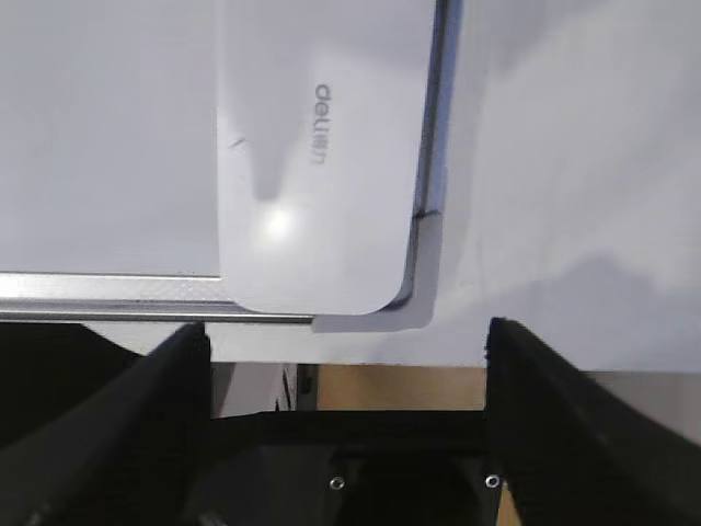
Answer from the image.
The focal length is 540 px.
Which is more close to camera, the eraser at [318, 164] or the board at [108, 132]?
Should be the eraser.

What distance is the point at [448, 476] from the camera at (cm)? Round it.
It's about 26cm away.

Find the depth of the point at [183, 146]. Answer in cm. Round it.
Its depth is about 19cm.

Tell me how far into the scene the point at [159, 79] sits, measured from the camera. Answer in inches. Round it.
Close to 7in.

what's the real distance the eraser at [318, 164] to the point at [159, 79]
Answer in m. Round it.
Looks like 0.07m.

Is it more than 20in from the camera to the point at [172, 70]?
No

